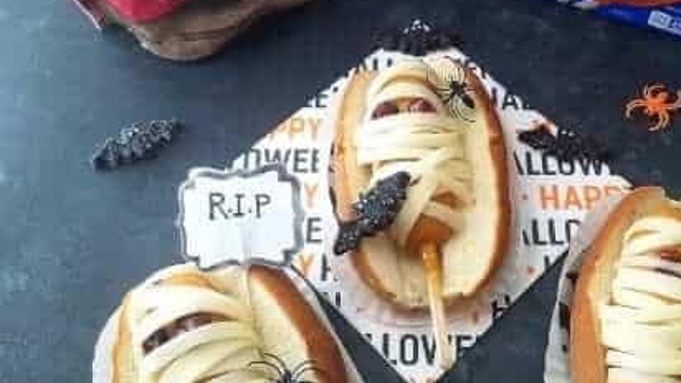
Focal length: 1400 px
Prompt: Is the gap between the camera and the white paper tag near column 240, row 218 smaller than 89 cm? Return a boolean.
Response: True

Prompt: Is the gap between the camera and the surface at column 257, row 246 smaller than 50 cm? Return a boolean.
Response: False

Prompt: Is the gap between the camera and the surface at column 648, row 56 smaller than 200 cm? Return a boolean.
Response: True

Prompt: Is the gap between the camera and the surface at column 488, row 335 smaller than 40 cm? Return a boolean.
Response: False

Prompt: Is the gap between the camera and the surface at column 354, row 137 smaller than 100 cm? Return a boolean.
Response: True

